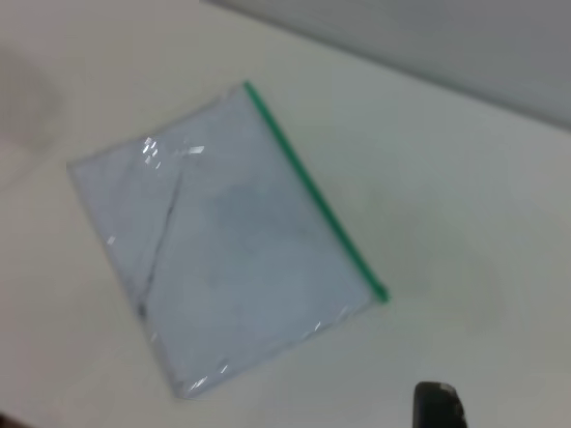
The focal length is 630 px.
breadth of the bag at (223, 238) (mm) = 232
